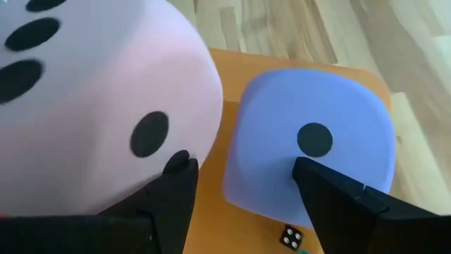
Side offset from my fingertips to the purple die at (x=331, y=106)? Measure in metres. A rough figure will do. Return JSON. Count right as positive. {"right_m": 0.04}
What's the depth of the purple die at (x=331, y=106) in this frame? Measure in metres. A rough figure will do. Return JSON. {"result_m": 0.11}
